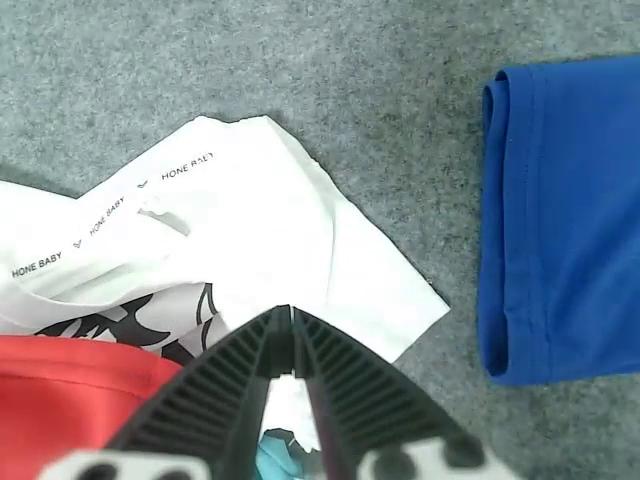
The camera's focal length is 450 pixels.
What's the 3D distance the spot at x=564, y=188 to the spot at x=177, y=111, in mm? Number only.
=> 196
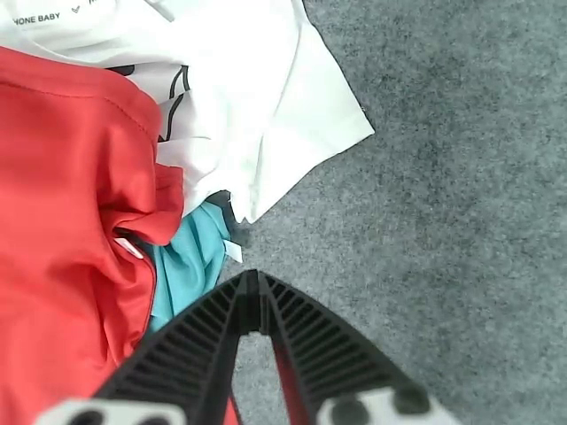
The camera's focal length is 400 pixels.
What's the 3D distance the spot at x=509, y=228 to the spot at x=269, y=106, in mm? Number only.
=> 168
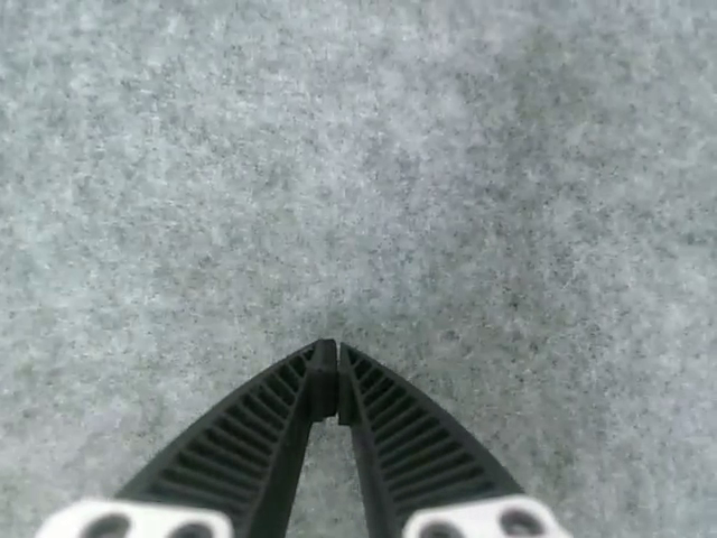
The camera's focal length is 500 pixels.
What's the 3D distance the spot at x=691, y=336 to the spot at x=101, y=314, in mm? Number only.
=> 162
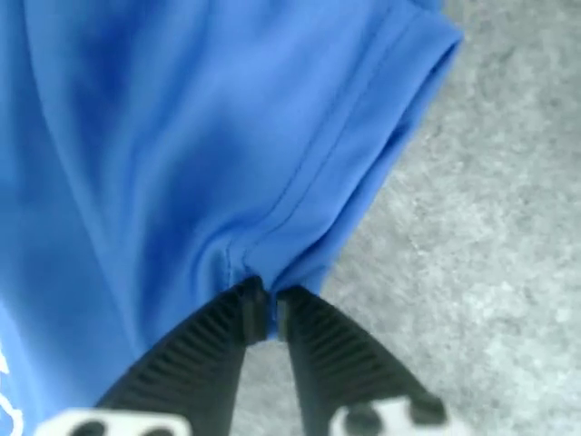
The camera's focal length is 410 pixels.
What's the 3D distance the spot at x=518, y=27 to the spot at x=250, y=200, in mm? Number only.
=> 81
